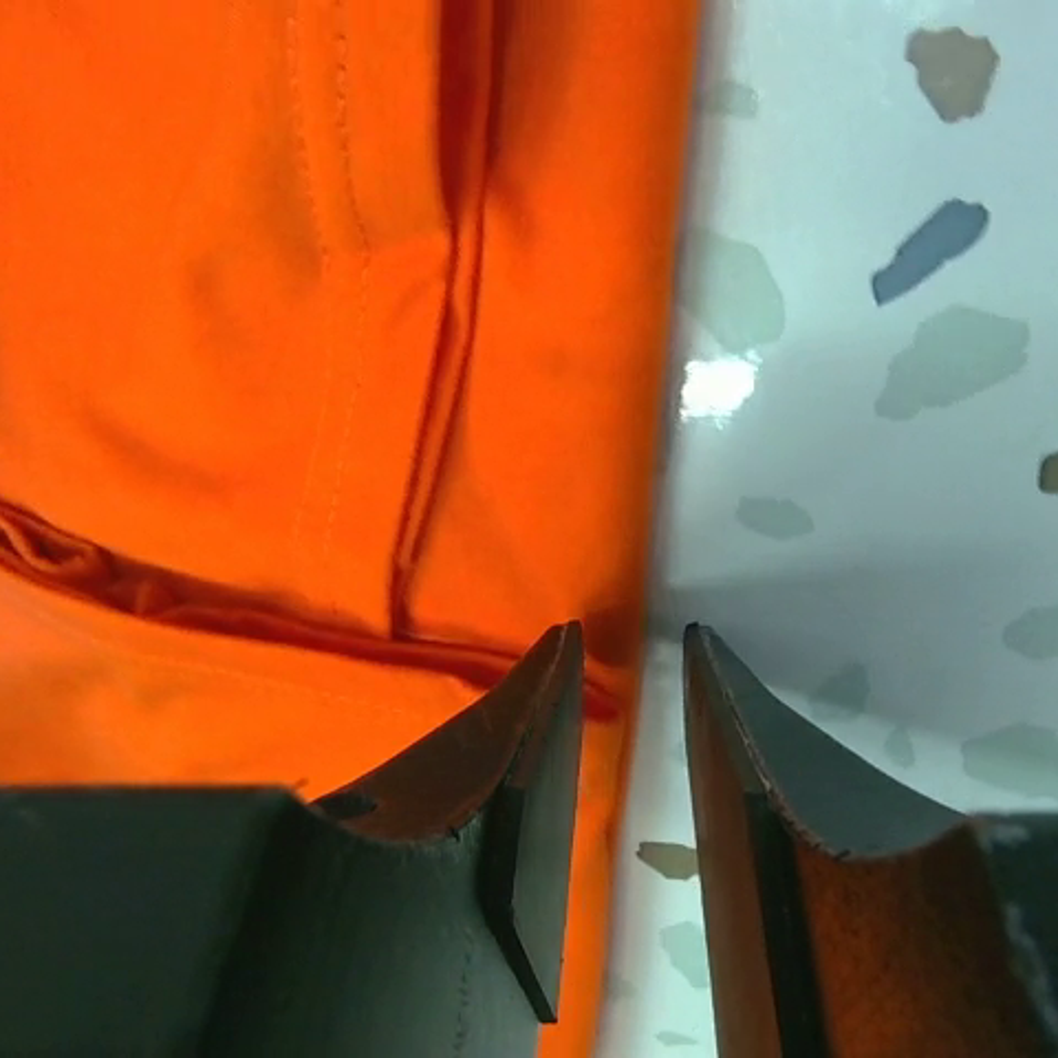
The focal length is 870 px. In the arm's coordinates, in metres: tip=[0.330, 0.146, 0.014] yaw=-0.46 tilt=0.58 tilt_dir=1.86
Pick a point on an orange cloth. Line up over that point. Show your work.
Orange cloth: pixel (296, 281)
Spot straight below the gripper: (633, 643)
Gap right in the picture ≈ -0.056 m
Gap up in the picture ≈ 0.058 m
Picture right, in the arm's axes = (cos(yaw), sin(yaw)) = (cos(-0.46), sin(-0.46)) = (0.896, -0.444)
Picture up, in the arm's axes = (-sin(yaw), cos(yaw)) = (0.444, 0.896)
Move = gap right × picture right + gap up × picture up = -0.056 × (0.896, -0.444) + 0.058 × (0.444, 0.896) = (-0.024, 0.077) m
New position = tip + move = (0.330, 0.146) + (-0.024, 0.077) = (0.306, 0.223) m
Length of the move = √((-0.024)² + 0.077²) = 0.081 m
Lined up before the move (within 0.02 m)? 0.081 ≥ 0.02, so no
